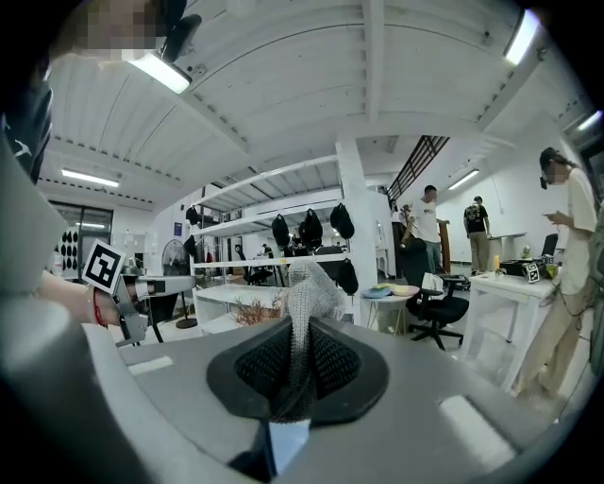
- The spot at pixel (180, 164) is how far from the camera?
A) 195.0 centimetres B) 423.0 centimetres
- A
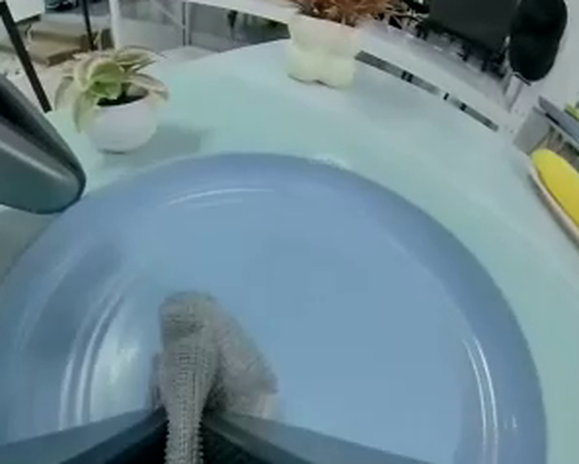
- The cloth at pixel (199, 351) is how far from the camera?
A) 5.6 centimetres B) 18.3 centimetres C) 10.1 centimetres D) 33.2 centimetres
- C
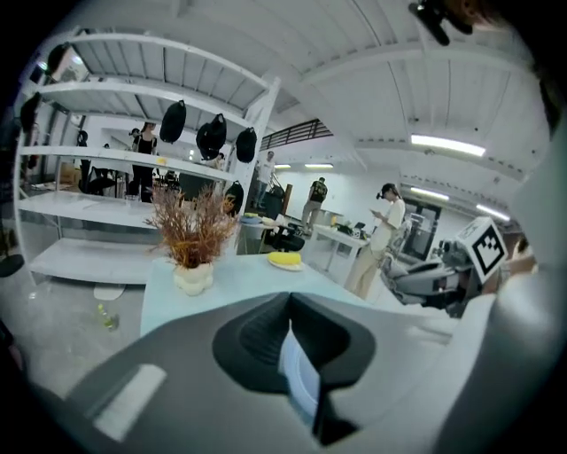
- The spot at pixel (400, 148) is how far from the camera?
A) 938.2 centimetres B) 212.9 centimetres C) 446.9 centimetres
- B
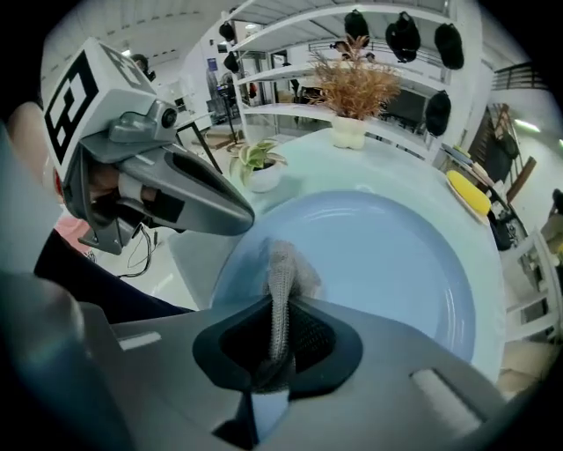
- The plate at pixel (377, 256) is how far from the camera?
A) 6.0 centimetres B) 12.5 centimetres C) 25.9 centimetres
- B
